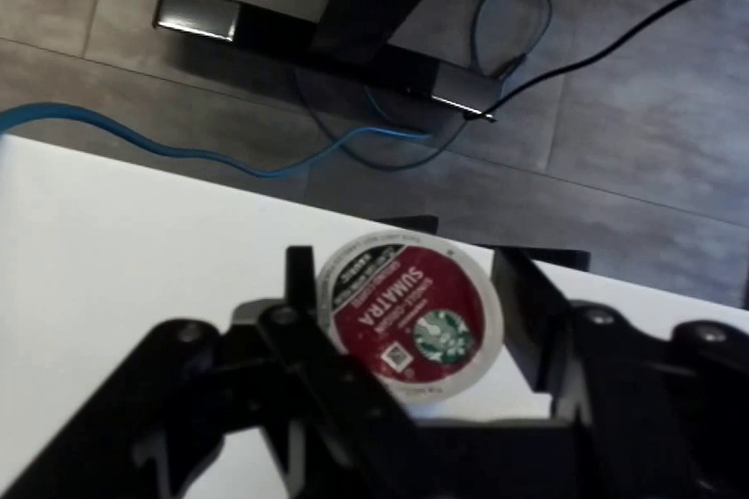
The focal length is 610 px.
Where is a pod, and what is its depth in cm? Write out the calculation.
Position in the image: (411, 320)
Edge pixels: (341, 247), (484, 372)
Size in the image = √((484 − 341)² + (372 − 247)²) = 190 px
Actual size ≈ 4.9 cm
Distance from the camera = focal length × actual size ÷ size in the image = 610 × 4.9 ÷ 190 = 15.7 cm
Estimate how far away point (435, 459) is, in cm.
7.7
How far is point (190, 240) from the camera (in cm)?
29.9
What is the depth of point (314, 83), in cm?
125.9
